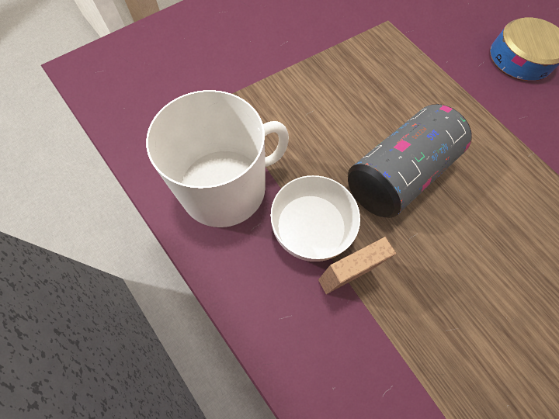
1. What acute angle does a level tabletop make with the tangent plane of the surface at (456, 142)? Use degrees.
41°
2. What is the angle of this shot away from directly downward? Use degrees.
22°
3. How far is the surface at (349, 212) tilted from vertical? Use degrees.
13°
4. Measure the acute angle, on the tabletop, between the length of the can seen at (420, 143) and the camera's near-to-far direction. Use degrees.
45°
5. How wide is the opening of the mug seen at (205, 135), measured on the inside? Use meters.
0.095 m
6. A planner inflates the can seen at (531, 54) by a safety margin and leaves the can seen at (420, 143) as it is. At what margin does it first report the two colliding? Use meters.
0.171 m
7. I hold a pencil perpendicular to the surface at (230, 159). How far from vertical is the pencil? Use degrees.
0°
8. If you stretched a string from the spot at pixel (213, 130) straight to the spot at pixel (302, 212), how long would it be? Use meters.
0.128 m
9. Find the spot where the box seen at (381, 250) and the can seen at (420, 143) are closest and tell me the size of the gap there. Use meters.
0.041 m
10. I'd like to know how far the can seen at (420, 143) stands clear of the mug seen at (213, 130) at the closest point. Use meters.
0.068 m
